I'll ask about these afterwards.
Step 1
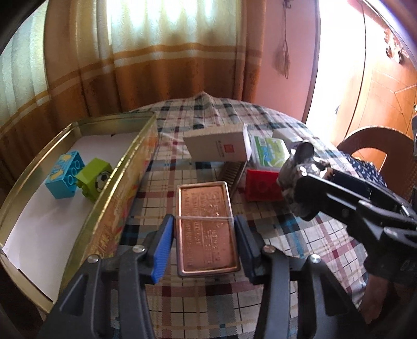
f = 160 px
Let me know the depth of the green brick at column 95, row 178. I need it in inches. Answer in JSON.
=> {"result_in": 5.6}
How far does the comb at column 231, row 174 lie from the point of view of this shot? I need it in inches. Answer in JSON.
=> {"result_in": 7.2}
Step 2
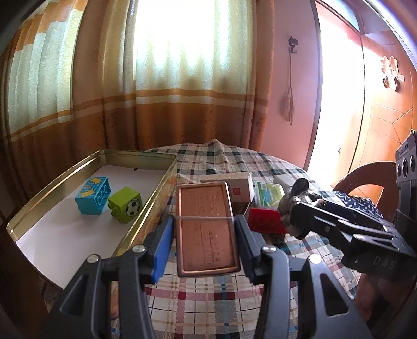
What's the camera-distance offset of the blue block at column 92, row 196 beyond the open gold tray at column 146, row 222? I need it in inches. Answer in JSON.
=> {"result_in": 1.0}
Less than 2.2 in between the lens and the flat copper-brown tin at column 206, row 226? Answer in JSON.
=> {"result": false}
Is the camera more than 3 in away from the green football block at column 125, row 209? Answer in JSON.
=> {"result": true}
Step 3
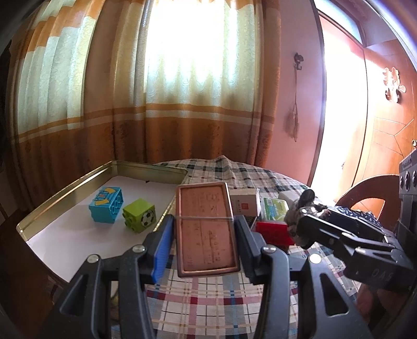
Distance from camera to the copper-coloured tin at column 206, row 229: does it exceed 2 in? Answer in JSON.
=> {"result": true}
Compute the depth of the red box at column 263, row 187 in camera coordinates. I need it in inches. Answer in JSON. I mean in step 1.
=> {"result_in": 6.2}
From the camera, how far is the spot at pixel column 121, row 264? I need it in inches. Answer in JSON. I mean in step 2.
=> {"result_in": 2.5}
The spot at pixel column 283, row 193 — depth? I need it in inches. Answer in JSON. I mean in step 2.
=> {"result_in": 9.9}
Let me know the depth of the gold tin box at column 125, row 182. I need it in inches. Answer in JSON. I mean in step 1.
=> {"result_in": 5.7}
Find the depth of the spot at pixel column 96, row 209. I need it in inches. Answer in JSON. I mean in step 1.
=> {"result_in": 3.8}
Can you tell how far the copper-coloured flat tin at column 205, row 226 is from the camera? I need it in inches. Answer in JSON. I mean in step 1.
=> {"result_in": 4.3}
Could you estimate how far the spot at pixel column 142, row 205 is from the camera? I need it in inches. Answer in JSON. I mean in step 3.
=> {"result_in": 8.6}
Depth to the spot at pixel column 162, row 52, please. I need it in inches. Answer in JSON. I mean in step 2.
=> {"result_in": 21.1}
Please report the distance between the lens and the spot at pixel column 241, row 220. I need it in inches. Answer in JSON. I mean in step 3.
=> {"result_in": 4.2}
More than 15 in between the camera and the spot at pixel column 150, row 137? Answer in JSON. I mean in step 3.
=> {"result": true}
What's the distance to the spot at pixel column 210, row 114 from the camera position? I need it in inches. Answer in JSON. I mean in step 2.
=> {"result_in": 26.7}
